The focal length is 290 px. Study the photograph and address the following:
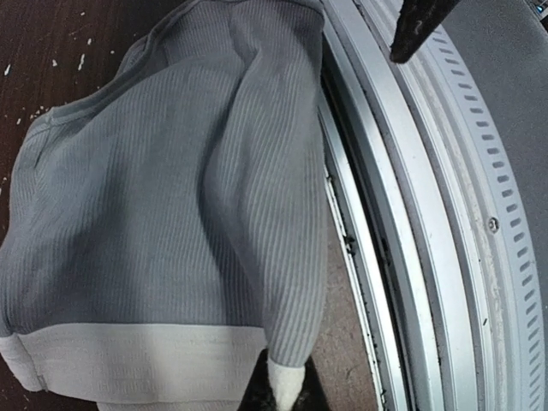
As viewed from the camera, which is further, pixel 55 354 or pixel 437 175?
pixel 437 175

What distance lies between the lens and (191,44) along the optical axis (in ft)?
0.43

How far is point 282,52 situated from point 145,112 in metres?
0.07

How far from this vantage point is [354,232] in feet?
0.48

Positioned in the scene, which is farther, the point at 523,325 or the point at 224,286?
the point at 523,325

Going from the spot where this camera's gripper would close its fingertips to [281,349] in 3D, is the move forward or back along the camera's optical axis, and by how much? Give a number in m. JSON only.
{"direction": "back", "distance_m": 0.020}

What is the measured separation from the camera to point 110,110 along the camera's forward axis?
0.11 meters

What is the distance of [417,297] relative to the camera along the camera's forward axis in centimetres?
13.8

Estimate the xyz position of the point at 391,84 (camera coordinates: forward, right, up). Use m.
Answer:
(0.164, 0.071, 0.083)

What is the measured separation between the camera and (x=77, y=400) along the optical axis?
93mm

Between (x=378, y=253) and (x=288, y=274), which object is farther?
(x=378, y=253)

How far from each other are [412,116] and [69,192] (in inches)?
7.56

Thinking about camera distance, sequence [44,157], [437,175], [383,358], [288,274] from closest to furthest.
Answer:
1. [288,274]
2. [44,157]
3. [383,358]
4. [437,175]

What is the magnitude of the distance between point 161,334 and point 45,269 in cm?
5.7

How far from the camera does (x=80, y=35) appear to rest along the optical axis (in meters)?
0.13

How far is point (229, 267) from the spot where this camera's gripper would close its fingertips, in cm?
4.2

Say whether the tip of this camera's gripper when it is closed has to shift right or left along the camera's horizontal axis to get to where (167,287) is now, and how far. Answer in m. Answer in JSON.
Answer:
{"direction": "left", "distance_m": 0.048}

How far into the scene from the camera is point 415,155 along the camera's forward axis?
15.5 centimetres

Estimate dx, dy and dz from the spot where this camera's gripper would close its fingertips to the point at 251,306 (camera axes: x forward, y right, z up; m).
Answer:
(0.016, -0.013, 0.016)

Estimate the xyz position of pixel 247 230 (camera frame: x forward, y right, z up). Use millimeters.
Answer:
(93, -11, -6)

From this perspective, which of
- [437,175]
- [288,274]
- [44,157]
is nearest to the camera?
[288,274]

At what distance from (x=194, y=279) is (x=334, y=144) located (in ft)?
0.33

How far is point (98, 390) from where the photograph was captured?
0.300 ft

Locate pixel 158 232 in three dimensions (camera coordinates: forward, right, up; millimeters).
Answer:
(113, -51, -8)

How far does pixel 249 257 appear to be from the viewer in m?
0.09

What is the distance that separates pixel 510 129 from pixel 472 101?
0.05 metres

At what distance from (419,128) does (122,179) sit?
6.58 inches
